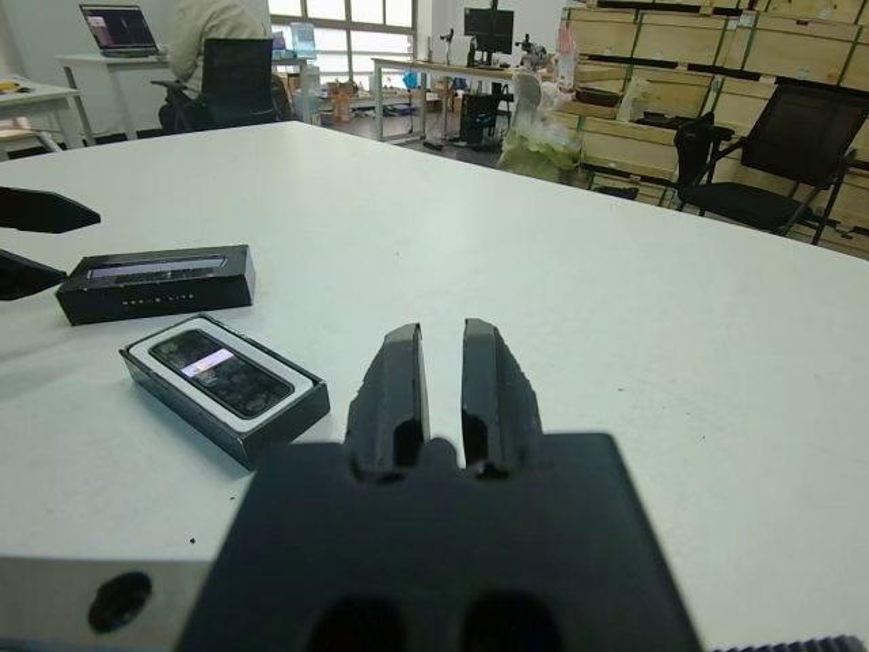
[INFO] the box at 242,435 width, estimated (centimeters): 5.2
